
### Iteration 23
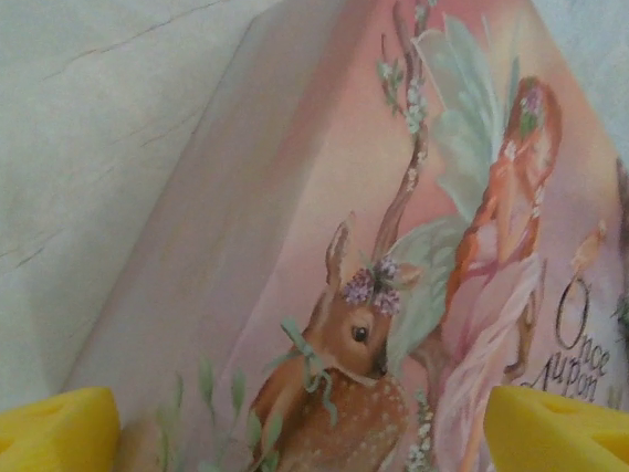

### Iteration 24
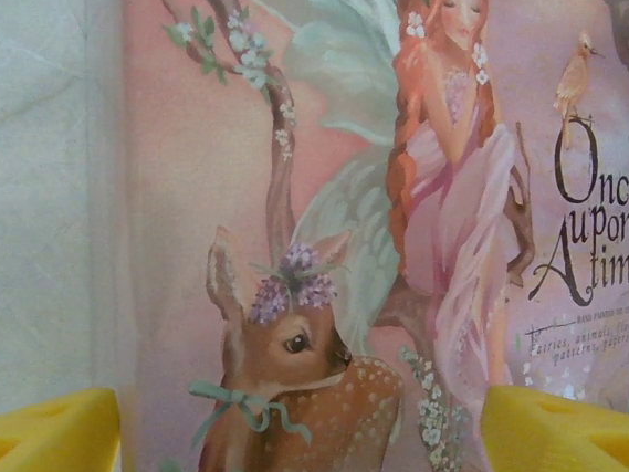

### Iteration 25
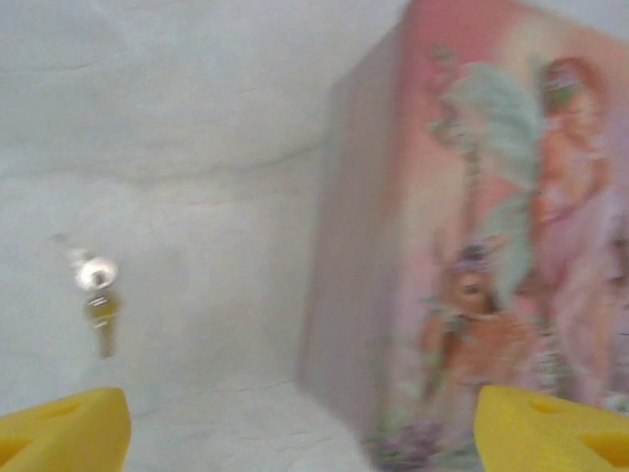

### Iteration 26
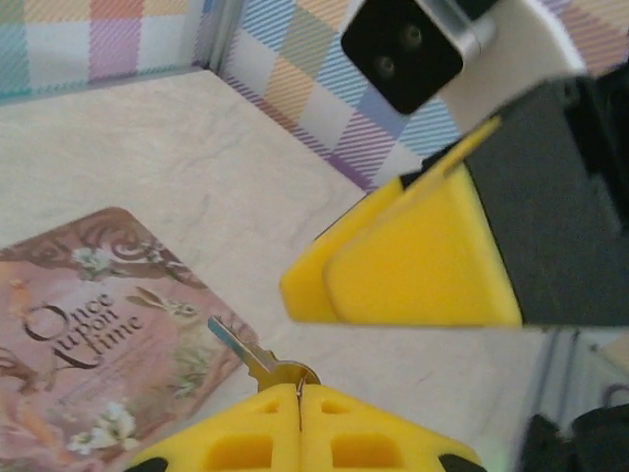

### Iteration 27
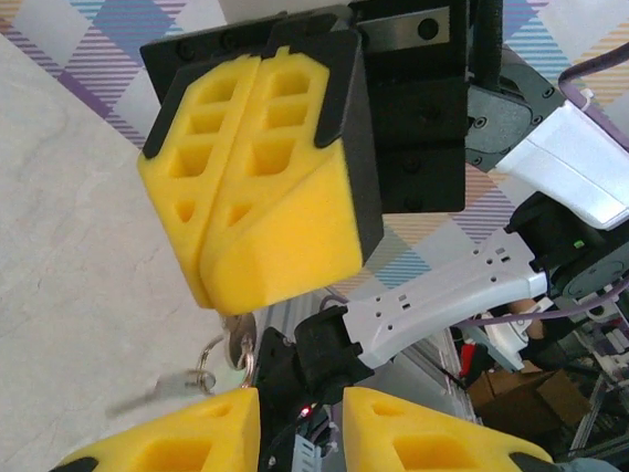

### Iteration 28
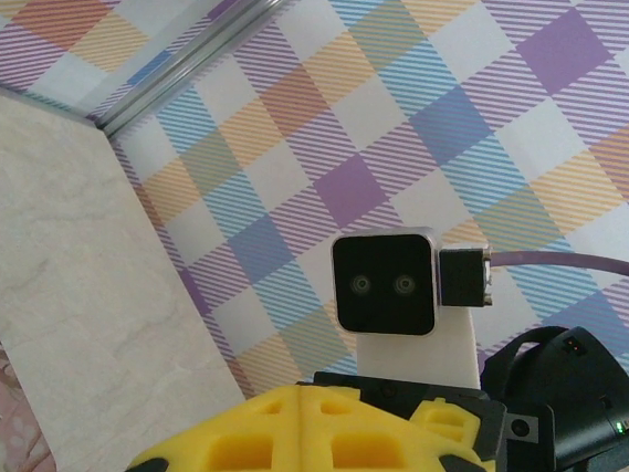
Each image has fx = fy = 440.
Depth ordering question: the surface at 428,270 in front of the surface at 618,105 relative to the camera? Yes
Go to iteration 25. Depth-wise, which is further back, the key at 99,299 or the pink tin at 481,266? The key is more distant.
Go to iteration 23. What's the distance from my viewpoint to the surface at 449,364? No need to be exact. Around 117 millimetres.
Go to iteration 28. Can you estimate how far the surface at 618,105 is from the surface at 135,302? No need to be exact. About 700 millimetres.
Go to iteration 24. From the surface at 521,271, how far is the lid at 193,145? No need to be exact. Somewhere around 97 millimetres.
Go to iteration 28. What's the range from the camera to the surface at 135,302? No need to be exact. Estimated at 549 millimetres.
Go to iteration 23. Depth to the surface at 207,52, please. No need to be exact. Its depth is about 159 millimetres.
